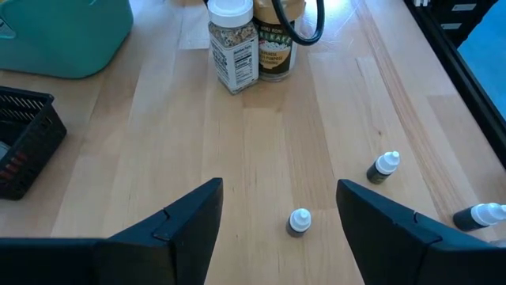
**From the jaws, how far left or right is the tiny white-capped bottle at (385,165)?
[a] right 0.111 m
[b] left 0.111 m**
[a] right 0.111 m

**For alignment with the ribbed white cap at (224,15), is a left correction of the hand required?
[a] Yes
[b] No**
[a] Yes

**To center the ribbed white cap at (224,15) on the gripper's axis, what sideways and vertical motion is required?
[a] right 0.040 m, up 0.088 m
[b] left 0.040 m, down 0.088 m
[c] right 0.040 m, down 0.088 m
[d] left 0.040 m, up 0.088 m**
[d] left 0.040 m, up 0.088 m

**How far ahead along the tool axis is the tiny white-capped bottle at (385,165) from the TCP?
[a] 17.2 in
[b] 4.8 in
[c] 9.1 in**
[b] 4.8 in

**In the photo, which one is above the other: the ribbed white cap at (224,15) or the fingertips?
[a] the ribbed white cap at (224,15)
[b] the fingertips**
[a] the ribbed white cap at (224,15)

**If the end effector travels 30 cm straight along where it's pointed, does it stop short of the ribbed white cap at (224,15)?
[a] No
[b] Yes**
[a] No

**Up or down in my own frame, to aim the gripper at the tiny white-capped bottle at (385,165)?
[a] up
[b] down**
[b] down

